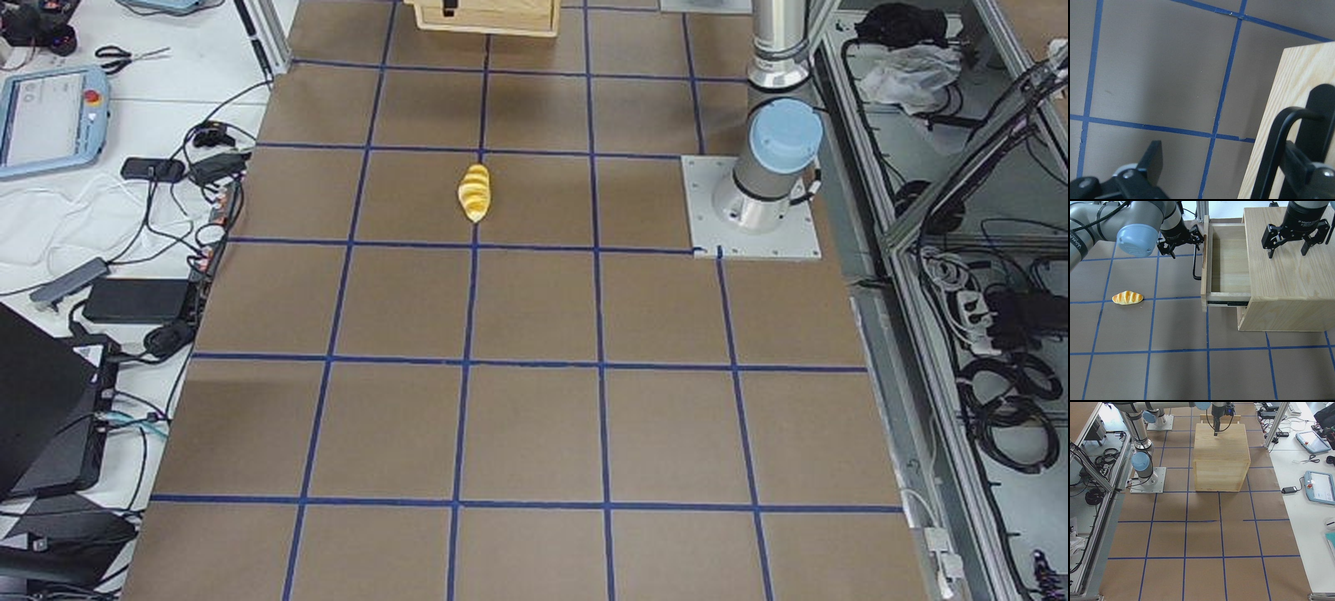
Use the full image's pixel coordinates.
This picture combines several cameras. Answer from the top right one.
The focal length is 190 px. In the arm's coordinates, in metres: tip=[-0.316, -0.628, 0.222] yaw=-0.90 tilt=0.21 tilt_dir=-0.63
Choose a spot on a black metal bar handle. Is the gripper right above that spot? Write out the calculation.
Black metal bar handle: at (1273, 153)
Where the gripper would land: (1192, 102)
Error right in the image ≈ 0.029 m
Error up in the image ≈ 0.005 m, ignoring height (the point only appears below the landing spot because of the viewpoint)
Image right, in the arm's axes = (cos(yaw), sin(yaw)) = (cos(-0.90), sin(-0.90)) = (0.622, -0.783)
Image up, in the arm's axes = (-sin(yaw), cos(yaw)) = (0.783, 0.622)
Move = error right × image right + error up × image up = 0.029 × (0.622, -0.783) + 0.005 × (0.783, 0.622) = (0.022, -0.020) m
Target = tip + move = (-0.316, -0.628) + (0.022, -0.020) = (-0.294, -0.648) m
Length of the move = √(0.022² + (-0.020)²) = 0.030 m
Lined up (within 0.02 m)? 0.030 ≥ 0.02, so no
